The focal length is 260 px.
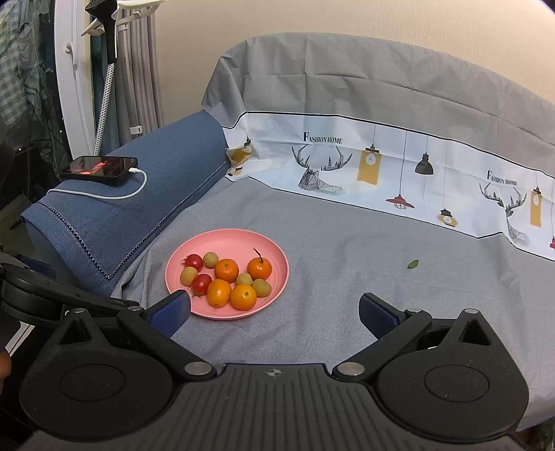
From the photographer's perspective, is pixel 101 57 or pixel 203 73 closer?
pixel 101 57

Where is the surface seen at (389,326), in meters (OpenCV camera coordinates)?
(0.047, 0.039, 0.096)

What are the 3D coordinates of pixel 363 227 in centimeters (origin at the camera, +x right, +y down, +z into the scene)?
(18.9, -1.0, 54.2)

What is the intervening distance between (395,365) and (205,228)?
488 mm

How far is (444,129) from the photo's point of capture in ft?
1.994

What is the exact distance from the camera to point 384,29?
57.5cm

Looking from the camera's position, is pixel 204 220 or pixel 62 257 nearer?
pixel 62 257

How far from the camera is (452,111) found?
581 millimetres

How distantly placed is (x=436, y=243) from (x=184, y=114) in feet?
3.538

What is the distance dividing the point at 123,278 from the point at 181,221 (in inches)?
6.82

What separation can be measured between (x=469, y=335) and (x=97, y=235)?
0.422 m

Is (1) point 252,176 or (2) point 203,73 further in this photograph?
(2) point 203,73

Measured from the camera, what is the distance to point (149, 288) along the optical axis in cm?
36.8

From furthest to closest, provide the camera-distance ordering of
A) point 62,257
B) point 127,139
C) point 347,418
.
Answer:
point 127,139, point 62,257, point 347,418

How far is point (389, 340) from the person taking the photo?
2.71 inches

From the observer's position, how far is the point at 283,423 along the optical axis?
4.0 cm

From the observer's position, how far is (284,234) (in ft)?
1.701

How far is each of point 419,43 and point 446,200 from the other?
505 millimetres

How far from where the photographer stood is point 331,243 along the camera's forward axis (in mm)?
502

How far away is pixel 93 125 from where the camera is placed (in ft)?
2.836

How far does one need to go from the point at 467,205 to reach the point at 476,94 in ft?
1.165

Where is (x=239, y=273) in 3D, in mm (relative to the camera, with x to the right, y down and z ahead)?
(-60, 68, 420)

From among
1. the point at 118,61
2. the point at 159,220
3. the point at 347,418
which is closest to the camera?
the point at 347,418
